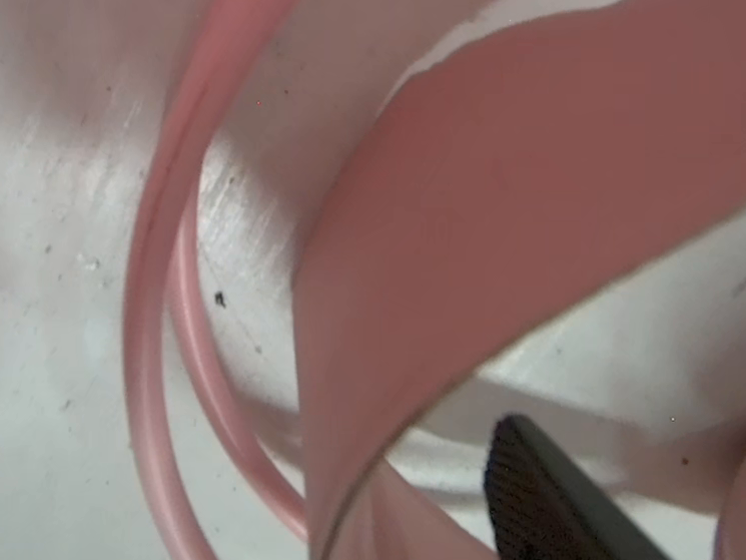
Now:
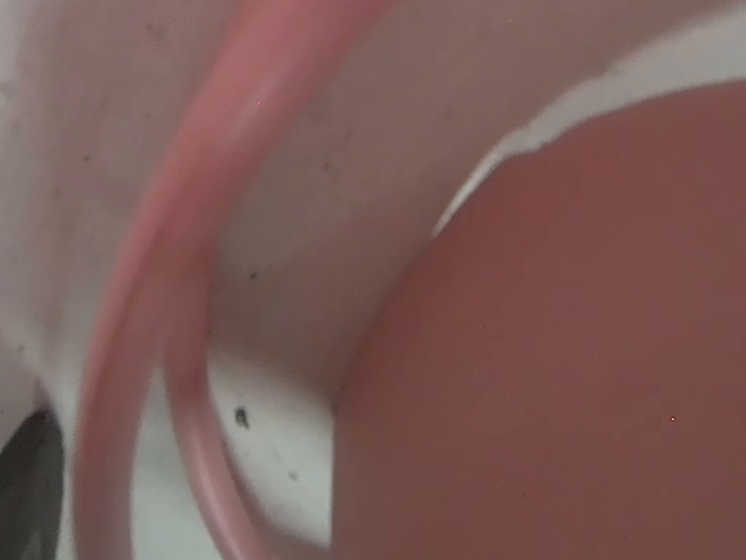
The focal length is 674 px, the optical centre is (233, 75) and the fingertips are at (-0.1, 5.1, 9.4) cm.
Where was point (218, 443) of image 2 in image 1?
[202, 320]
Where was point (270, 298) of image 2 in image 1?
[245, 192]
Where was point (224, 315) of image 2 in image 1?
[211, 209]
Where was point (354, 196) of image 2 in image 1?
[306, 112]
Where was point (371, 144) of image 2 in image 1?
[318, 72]
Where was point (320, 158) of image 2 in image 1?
[281, 85]
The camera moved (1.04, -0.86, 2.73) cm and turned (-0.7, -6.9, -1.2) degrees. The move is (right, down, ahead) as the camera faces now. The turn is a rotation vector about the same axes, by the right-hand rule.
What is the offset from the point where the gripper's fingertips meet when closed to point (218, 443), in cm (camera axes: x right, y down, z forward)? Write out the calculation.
Match in image 1: (202, 320)
Lens distortion: small
With the camera's turn undone = (202, 320) rotated by (0.7, 6.9, 1.2) degrees = (278, 311)
Shift in y = 311 - 443 = -132 px
Pixels from centre = 311 - 75 = 236 px
Depth = (focal length * move down - pixels from centre * move ahead) / shift = (674 * (-0.86) - 236 * 2.73) / (-132) = (-579.64 - 644.28) / (-132) = -1223.92 / (-132) = 9.3 cm
Right of the camera ≈ -0.2 cm
Down from the camera ≈ 4.7 cm
From the fingertips = (right, down, depth) - fingertips = (-0.2, 4.7, 9.3) - (-0.1, 5.1, 9.4) = (-0.1, -0.4, -0.1) cm
Is that point where the fingertips would close? yes
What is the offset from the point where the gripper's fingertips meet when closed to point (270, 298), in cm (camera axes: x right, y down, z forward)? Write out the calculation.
Match in image 1: (245, 192)
Lens distortion: small
With the camera's turn undone = (245, 192) rotated by (0.7, 6.9, 1.2) degrees = (324, 186)
Shift in y = 186 - 298 = -112 px
Pixels from centre = 186 - 75 = 111 px
Depth = (focal length * move down - pixels from centre * move ahead) / shift = (674 * (-0.86) - 111 * 2.73) / (-112) = (-579.64 - 303.03) / (-112) = -882.67 / (-112) = 7.9 cm
Right of the camera ≈ 0.4 cm
Down from the camera ≈ 2.4 cm
From the fingertips = (right, down, depth) - fingertips = (0.4, 2.4, 7.9) - (-0.1, 5.1, 9.4) = (0.5, -2.7, -1.5) cm
Is that point where the fingertips would close? no
